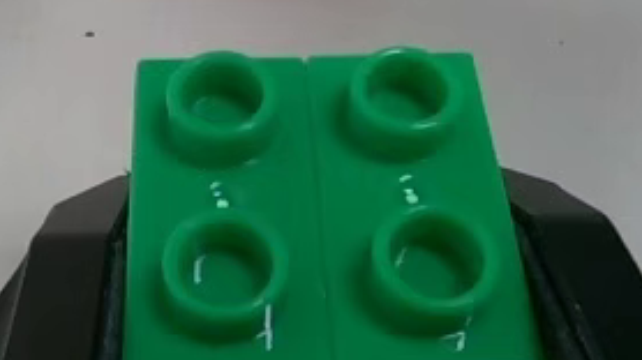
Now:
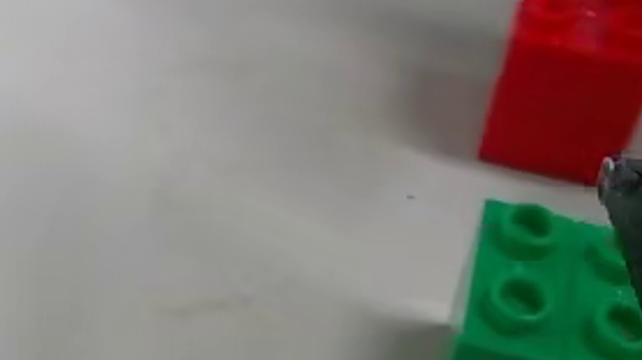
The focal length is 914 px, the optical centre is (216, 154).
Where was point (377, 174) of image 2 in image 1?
[32, 3]
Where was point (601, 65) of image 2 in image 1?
out of view
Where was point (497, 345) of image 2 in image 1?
out of view
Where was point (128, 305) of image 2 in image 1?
out of view
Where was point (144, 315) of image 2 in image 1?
out of view
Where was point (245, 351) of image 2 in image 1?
out of view
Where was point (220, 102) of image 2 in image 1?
out of view
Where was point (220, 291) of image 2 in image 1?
out of view
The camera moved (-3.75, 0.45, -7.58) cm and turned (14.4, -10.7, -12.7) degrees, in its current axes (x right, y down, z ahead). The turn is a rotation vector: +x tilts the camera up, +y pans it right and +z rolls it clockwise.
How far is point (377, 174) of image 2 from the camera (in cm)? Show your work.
Match in image 1: (32, 3)
Lens distortion: small
Without the rotation = (32, 3) rotated by (-14.4, 10.7, 12.7) degrees = (217, 217)
Shift in x = 217 - 377 = -160 px
Pixels from centre = 217 - 216 = 1 px
Depth = (focal length * move right - pixels from centre * move ahead) / shift = (914 * (-3.75) - 1 * (-7.58)) / (-160) = (-3427.5 - (-7.58)) / (-160) = -3419.92 / (-160) = 21.4 cm
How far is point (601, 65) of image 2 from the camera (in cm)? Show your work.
Match in image 1: out of view, so can't triangulate
Depth by eye ≈ 19.4 cm
